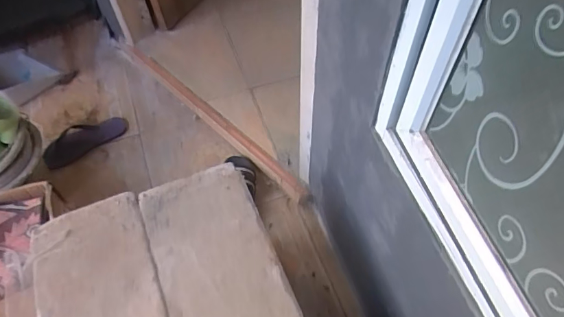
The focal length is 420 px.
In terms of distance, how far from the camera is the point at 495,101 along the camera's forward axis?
41.2cm

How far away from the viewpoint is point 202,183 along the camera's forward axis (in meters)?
0.841

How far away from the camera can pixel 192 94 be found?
1464mm

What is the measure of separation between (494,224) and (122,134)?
1240 millimetres

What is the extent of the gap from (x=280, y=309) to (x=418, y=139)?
1.176ft

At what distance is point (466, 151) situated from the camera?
479mm

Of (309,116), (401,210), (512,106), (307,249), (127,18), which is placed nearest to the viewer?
(512,106)

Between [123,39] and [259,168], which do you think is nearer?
[259,168]

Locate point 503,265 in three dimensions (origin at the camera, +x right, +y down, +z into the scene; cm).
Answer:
(24.1, 11.7, 45.6)

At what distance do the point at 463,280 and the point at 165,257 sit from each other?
0.500m

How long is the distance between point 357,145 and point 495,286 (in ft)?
1.187

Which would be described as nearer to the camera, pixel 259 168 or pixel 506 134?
pixel 506 134

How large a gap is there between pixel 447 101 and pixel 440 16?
10.1cm

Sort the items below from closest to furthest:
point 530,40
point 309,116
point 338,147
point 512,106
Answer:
point 530,40
point 512,106
point 338,147
point 309,116

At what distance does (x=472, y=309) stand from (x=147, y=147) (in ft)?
3.668

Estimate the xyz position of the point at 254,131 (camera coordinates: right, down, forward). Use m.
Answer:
(-0.093, -0.093, 1.445)

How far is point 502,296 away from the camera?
17.99 inches

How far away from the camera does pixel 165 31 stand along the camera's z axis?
159.7cm

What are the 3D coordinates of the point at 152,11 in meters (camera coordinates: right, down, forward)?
(-0.479, -0.545, 1.552)

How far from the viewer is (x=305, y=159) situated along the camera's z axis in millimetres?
1133

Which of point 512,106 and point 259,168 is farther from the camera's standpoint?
point 259,168

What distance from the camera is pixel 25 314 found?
0.900 meters

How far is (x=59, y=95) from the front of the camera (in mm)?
1496
